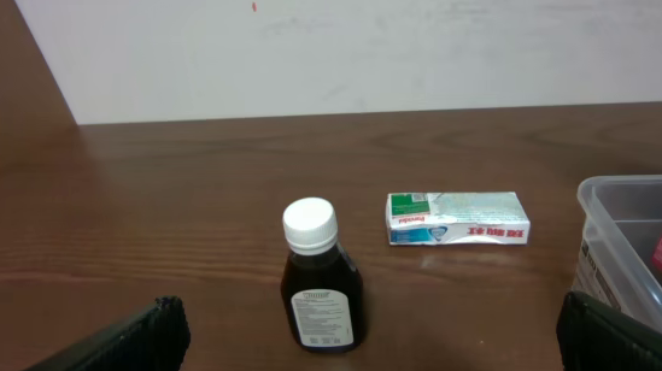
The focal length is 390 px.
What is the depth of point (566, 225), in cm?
35.9
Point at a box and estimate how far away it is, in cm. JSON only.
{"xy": [434, 218], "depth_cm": 33.4}
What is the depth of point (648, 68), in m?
0.540
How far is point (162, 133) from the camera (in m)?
0.604
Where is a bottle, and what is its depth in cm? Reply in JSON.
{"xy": [321, 284], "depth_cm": 23.2}
